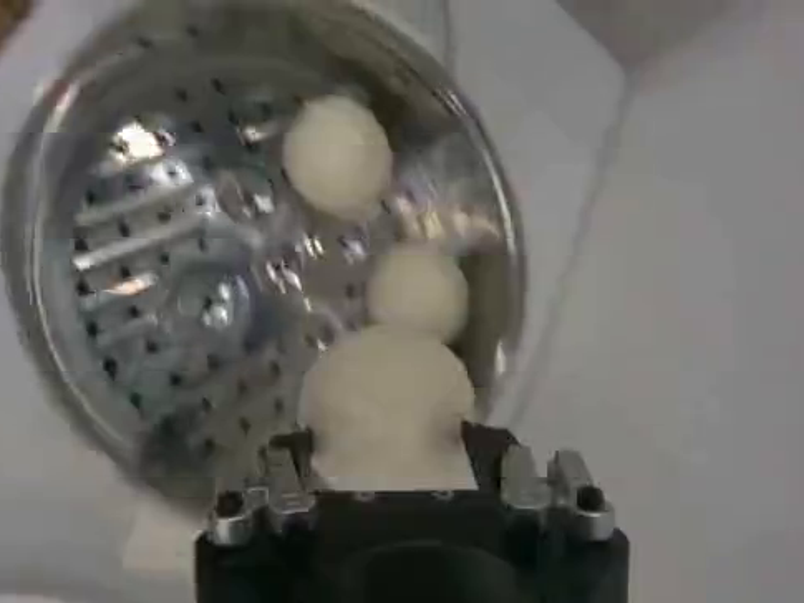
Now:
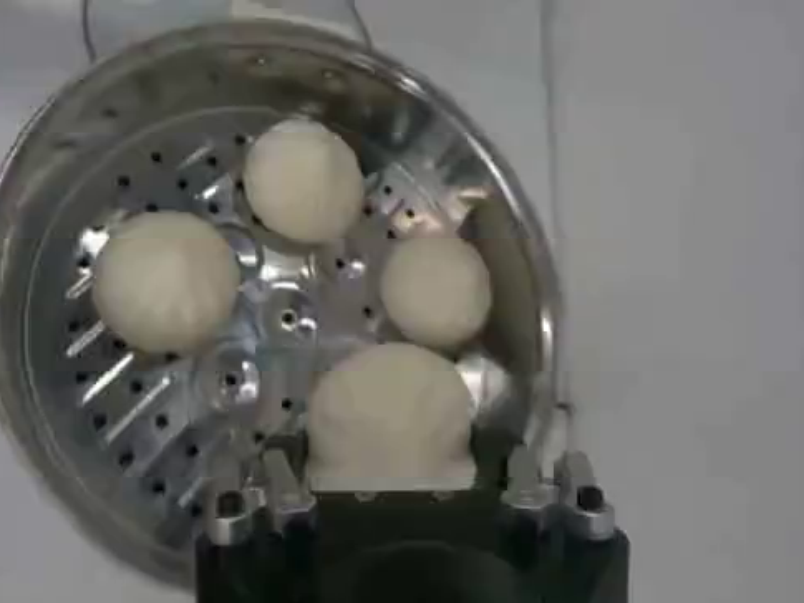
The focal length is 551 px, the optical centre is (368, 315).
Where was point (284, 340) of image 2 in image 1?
[270, 289]
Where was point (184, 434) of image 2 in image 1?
[151, 333]
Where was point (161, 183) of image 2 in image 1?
[214, 109]
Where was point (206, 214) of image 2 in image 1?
[241, 150]
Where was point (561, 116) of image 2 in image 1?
[599, 197]
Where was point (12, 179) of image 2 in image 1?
[87, 53]
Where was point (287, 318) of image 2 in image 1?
[276, 267]
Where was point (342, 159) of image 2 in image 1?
[380, 152]
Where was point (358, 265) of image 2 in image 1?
[359, 251]
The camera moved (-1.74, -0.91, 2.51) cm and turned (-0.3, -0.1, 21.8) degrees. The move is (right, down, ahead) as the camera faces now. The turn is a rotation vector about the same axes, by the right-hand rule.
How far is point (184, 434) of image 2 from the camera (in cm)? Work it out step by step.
Match in image 1: (151, 333)
Lens distortion: small
Corrected for the turn = (151, 333) rotated by (0.3, 0.1, -21.8) degrees = (174, 409)
Disparity in y = 409 - 434 = -25 px
Pixels from centre = 409 - 315 = 94 px
Depth = (focal length * move down - pixels from centre * move ahead) / disparity = (551 * (-0.91) - 94 * 2.51) / (-25) = (-501.41 - 235.94) / (-25) = -737.35 / (-25) = 29.5 cm
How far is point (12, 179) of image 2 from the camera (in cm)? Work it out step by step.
Match in image 1: (87, 53)
Lens distortion: small
Corrected for the turn = (87, 53) rotated by (0.3, 0.1, -21.8) degrees = (10, 173)
Disparity in y = 173 - 179 = -6 px, too small to triangulate
Estimated depth ≈ 23.1 cm
